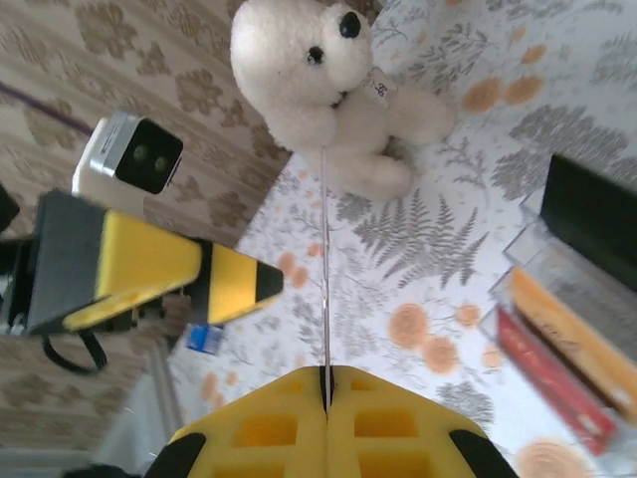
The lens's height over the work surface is 0.295 meters.
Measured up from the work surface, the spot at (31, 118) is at 0.314 meters.
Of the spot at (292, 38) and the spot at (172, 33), the spot at (172, 33) is higher.
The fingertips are 0.224 meters off the work surface.
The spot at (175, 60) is 0.201 meters above the work surface.
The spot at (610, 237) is 0.106 meters above the work surface.
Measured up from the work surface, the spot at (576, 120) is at 0.000 meters.
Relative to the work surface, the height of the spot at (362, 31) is 0.143 meters.
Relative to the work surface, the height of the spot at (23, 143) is 0.309 meters.
